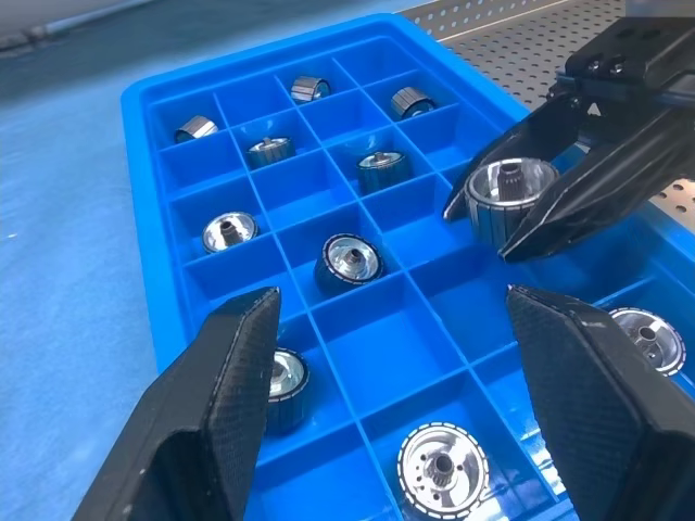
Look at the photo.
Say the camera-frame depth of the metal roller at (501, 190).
166mm.
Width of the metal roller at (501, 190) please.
36mm.
